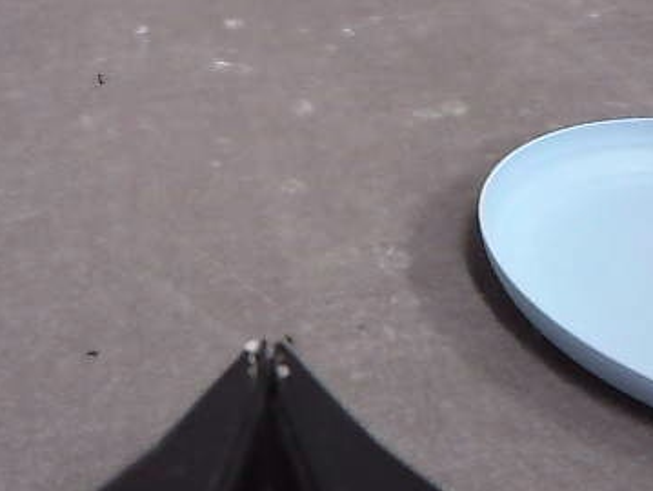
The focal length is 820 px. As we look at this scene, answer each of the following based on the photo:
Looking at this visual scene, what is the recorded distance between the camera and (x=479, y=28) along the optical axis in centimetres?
59.1

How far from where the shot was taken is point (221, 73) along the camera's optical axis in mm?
515

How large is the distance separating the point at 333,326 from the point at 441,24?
1.132 ft

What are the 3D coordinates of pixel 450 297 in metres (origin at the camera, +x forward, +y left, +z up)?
(0.338, -0.049, -0.021)

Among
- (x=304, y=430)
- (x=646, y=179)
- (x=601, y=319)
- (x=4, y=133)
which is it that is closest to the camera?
(x=304, y=430)

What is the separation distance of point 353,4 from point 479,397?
408 millimetres

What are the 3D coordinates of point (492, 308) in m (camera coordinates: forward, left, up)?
(0.333, -0.065, -0.025)

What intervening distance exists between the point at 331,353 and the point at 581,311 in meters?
0.10

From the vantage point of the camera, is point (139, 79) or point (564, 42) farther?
point (564, 42)

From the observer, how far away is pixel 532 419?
287 mm

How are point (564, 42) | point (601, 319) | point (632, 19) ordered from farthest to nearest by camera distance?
point (632, 19) → point (564, 42) → point (601, 319)

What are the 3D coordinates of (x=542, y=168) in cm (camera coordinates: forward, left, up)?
(39.1, -10.0, 3.6)

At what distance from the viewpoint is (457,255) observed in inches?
14.25

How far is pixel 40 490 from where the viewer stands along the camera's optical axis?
253mm

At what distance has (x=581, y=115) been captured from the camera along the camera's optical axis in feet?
1.58

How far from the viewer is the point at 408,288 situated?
341 millimetres

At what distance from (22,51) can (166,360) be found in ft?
1.06

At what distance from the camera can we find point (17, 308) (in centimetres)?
32.0

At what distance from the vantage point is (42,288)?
0.33m

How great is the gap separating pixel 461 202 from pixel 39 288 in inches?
7.74

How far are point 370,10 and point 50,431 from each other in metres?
0.44

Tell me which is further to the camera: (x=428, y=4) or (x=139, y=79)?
(x=428, y=4)

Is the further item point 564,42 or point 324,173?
point 564,42
